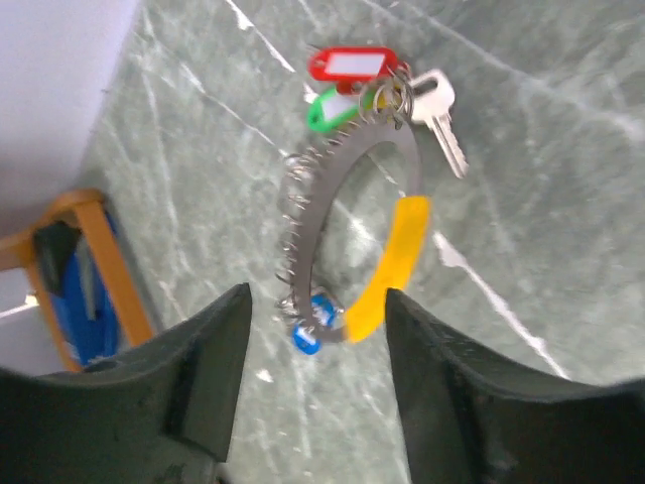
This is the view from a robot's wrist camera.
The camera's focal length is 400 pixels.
Question: Range to the bare silver key at pixel (440, 117)?
a. 408 mm
b. 284 mm
c. 588 mm
d. 197 mm
Answer: d

Question: How far does the red-tagged key at pixel (348, 63) lie from the point of view of this shot?
a. 24 mm
b. 100 mm
c. 207 mm
d. 49 mm
Answer: c

Question: Which is closest to the camera between the surface at (255, 451) and the green-tagged key at pixel (332, 109)?
a. the surface at (255, 451)
b. the green-tagged key at pixel (332, 109)
Answer: b

Question: How far away does the surface at (307, 288) sit from the point where this was shot?
a. 121 mm
b. 57 mm
c. 27 mm
d. 256 mm
Answer: d

Question: What is the depth value of the surface at (143, 76)?
a. 182 mm
b. 61 mm
c. 315 mm
d. 105 mm
Answer: c

Question: What distance separates the surface at (52, 264) from the camera?
a. 348 mm
b. 245 mm
Answer: a

